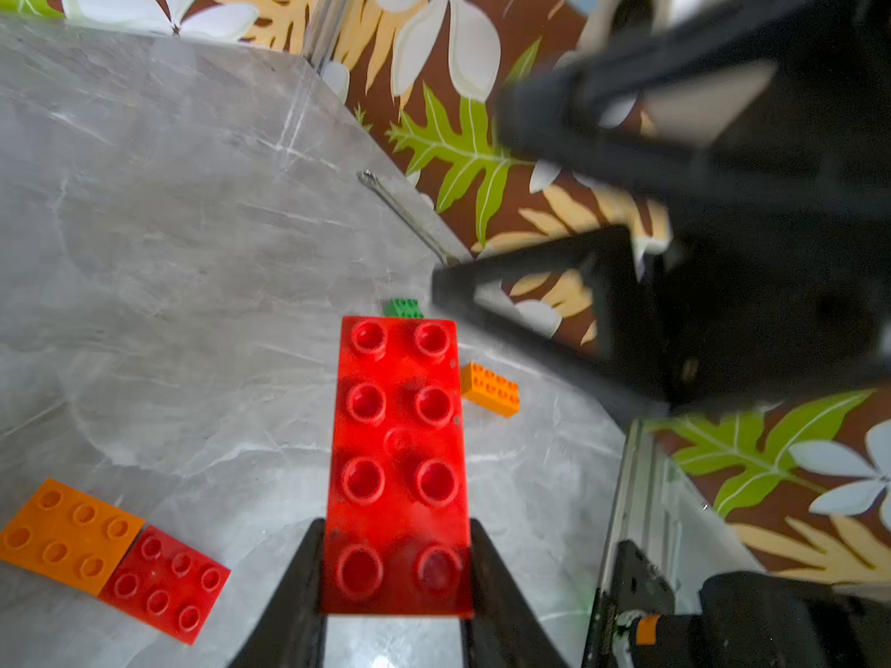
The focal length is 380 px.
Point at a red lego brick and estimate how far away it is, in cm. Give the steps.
Position in the image: (397, 525)
Opposite edges: (331, 464), (464, 469)
Apparent size = √((464 - 331)² + (469 - 464)²) = 133 px
True size ≈ 3.0 cm
Depth = focal length · true size / apparent size = 380 · 3.0 / 133 = 8.6 cm
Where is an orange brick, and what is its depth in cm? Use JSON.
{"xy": [70, 536], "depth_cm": 17.4}
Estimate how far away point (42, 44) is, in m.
0.332
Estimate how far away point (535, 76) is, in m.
0.069
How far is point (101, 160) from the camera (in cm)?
30.5
